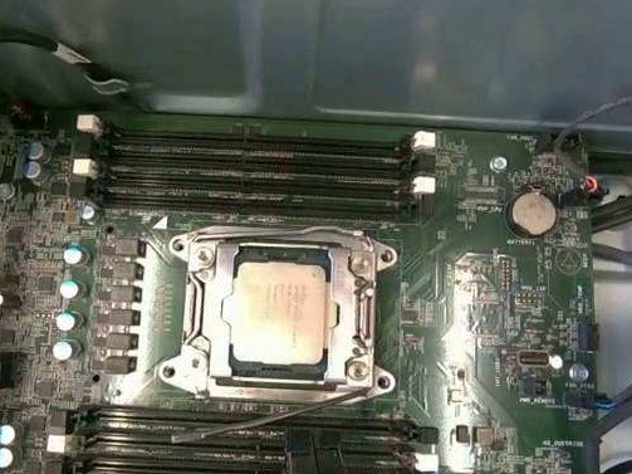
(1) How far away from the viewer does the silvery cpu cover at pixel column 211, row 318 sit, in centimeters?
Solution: 21.1 cm
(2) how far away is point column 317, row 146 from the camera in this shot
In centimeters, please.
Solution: 23.3 cm
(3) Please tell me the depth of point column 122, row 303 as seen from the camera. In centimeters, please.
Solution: 21.3 cm
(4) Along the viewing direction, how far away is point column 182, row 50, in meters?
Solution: 0.189 m
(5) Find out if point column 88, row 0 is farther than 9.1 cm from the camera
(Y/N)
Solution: Y
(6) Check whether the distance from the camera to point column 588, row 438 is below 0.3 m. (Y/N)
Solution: Y
